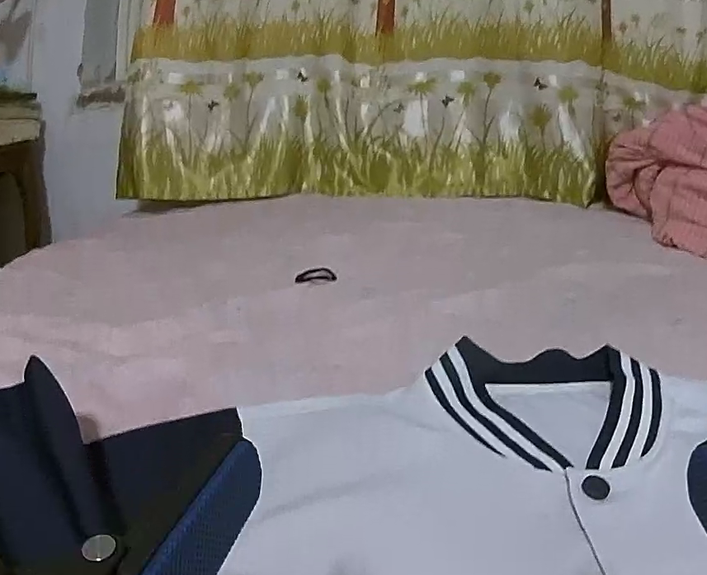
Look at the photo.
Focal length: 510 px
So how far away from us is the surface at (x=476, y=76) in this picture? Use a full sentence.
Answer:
The surface at (x=476, y=76) sits 102.8 centimeters from the camera.
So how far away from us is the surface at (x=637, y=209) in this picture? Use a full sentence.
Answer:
The surface at (x=637, y=209) sits 93.6 centimeters from the camera.
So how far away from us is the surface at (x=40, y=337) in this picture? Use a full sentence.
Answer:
The surface at (x=40, y=337) sits 48.5 centimeters from the camera.
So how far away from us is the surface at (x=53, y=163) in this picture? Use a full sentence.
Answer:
The surface at (x=53, y=163) sits 132.7 centimeters from the camera.
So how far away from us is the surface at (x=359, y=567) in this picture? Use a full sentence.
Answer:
The surface at (x=359, y=567) sits 21.9 centimeters from the camera.
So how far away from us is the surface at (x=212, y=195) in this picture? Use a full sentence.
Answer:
The surface at (x=212, y=195) sits 113.6 centimeters from the camera.
